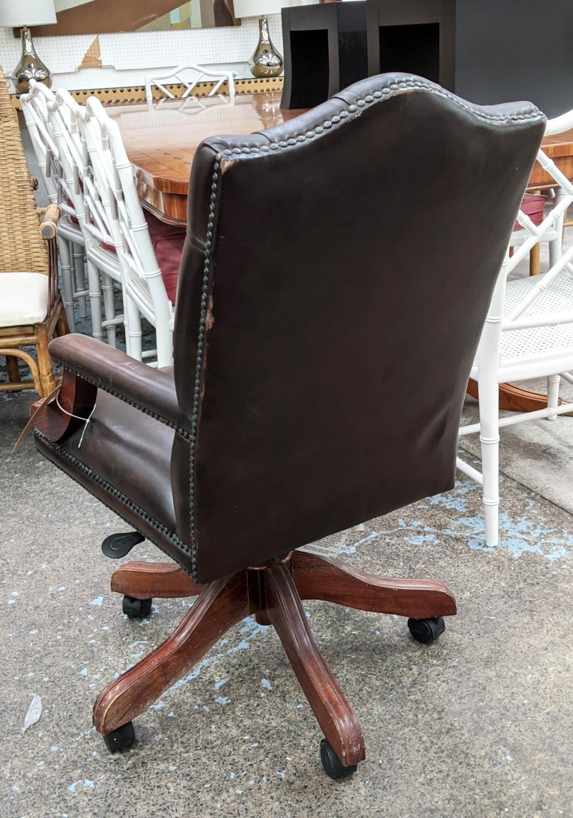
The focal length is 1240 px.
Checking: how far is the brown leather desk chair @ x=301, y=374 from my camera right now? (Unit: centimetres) 185
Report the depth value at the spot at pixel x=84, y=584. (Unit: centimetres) 258
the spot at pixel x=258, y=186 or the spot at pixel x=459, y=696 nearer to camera spot at pixel x=258, y=186
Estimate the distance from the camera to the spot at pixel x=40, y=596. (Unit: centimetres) 254
